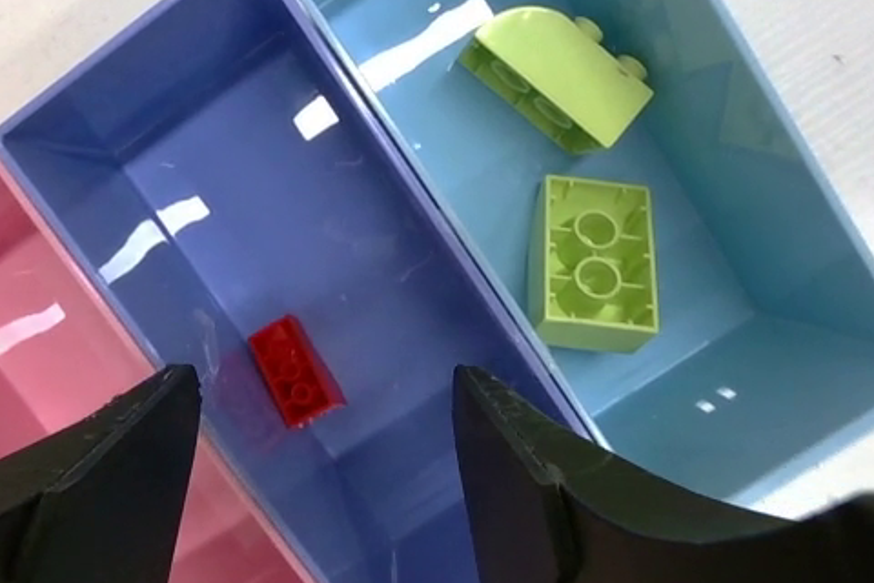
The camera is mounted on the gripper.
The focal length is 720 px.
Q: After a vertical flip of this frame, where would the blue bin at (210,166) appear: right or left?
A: Left
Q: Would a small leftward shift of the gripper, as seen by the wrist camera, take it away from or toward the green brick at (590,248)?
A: Away from
